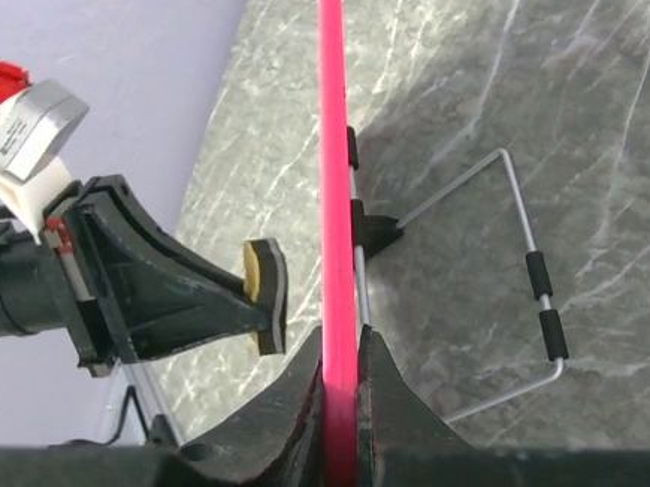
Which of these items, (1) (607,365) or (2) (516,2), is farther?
(2) (516,2)

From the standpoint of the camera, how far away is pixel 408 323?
16.07 inches

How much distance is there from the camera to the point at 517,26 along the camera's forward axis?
374 millimetres

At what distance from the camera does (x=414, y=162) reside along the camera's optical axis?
433 millimetres

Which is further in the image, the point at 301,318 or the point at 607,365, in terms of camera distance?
the point at 301,318

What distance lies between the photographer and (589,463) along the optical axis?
1.26 inches

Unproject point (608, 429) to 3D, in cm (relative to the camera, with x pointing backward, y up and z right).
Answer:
(-27.5, -9.2, 14.0)

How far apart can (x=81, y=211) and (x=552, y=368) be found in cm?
26.1

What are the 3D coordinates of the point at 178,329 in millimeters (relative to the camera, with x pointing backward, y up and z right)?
(-354, -51, -86)

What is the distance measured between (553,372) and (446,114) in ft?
0.650

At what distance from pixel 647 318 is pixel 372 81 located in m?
0.306

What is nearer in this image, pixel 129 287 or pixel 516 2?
pixel 129 287

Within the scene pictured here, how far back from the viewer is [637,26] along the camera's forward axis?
303mm

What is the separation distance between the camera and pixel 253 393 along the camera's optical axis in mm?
572

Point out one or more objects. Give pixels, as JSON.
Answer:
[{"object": "wire stand", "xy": [538, 272]}]

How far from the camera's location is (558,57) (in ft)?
1.124

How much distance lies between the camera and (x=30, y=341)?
0.847 metres

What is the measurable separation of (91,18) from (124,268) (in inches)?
19.91
